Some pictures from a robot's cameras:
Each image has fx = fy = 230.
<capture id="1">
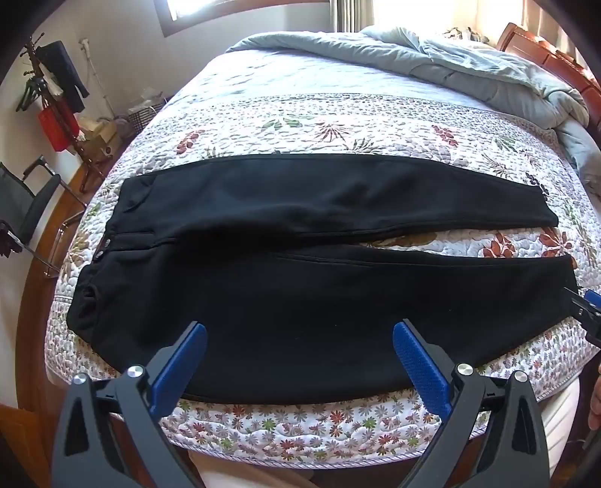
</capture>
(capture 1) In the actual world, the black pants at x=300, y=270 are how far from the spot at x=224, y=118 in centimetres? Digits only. 49.2
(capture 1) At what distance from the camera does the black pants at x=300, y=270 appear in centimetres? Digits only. 25.8
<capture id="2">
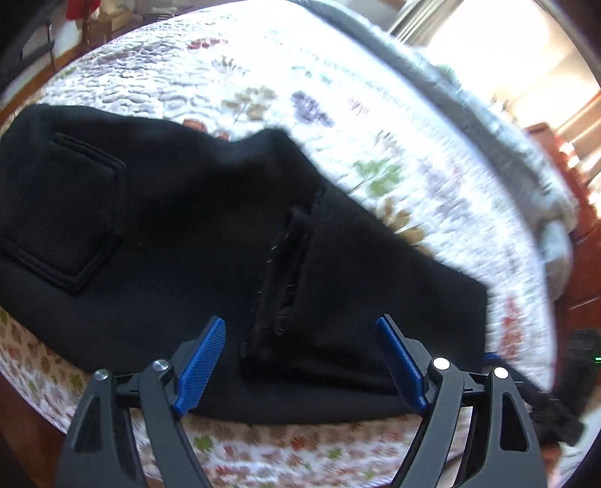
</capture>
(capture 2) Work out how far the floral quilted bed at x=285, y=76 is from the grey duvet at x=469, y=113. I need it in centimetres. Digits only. 83.4
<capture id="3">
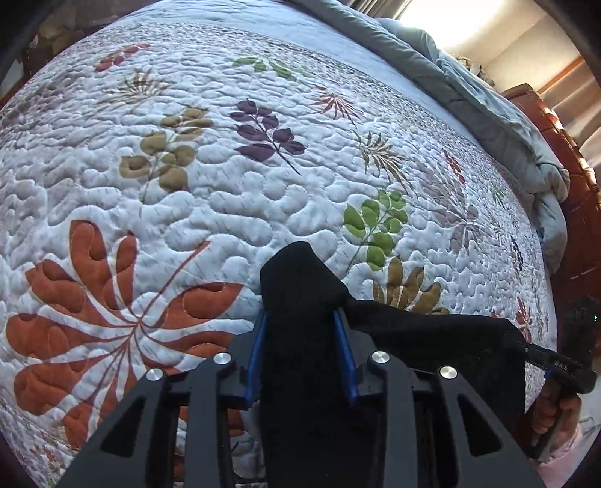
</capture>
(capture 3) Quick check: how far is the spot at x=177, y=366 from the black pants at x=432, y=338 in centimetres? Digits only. 17.5
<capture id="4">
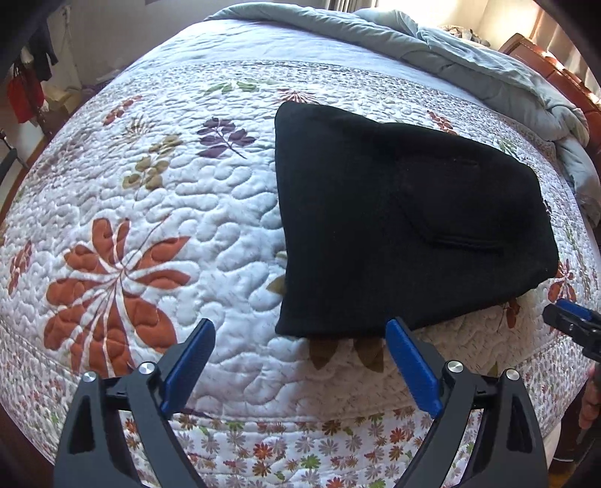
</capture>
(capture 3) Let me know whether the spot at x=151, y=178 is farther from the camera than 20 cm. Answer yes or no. no
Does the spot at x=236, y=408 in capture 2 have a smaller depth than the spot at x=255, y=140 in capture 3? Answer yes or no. yes
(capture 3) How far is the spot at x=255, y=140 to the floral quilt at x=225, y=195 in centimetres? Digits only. 6.4
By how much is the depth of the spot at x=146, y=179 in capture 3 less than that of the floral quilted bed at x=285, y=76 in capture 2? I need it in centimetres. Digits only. 17.3
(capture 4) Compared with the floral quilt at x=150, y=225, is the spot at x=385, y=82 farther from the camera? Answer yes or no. yes
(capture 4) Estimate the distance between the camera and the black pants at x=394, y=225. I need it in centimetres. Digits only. 15.3
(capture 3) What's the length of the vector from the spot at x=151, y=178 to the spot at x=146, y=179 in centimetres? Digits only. 0.4
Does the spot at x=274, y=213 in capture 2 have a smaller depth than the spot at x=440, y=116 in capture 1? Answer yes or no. yes
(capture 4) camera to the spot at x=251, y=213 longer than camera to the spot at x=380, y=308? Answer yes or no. yes
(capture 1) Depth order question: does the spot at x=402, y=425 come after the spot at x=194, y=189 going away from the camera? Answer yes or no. no
